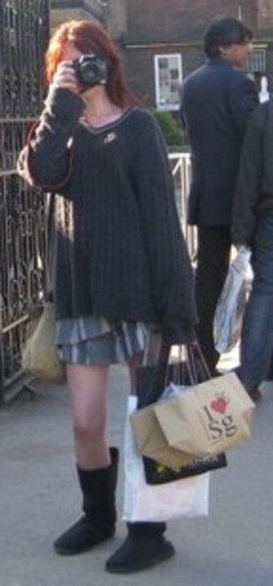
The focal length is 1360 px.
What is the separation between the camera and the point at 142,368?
14.6ft

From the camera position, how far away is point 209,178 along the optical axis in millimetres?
6984

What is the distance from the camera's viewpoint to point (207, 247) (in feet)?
23.5

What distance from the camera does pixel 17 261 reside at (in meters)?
7.40

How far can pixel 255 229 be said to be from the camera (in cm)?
675

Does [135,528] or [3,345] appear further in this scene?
[3,345]

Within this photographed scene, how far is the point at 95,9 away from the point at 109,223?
34.3 meters

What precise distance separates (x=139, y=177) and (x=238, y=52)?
283 cm

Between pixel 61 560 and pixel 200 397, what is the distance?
89cm

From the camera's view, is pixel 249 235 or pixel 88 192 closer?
pixel 88 192

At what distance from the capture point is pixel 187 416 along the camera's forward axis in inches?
167

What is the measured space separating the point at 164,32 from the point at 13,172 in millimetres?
38005

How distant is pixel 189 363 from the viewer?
177 inches

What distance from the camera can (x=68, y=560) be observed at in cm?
474

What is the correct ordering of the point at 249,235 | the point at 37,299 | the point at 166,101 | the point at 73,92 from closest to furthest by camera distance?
1. the point at 73,92
2. the point at 249,235
3. the point at 37,299
4. the point at 166,101

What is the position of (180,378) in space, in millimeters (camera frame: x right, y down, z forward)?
(144, 281, 4477)

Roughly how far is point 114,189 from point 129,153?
0.13 m

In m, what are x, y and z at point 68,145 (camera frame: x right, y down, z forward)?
(-0.22, -0.48, 4.38)

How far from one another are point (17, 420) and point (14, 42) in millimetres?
2064

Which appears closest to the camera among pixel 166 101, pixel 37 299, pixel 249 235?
pixel 249 235

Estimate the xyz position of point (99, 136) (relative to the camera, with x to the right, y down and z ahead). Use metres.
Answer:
(-0.12, -0.51, 4.39)

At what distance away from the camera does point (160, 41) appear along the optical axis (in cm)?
4425
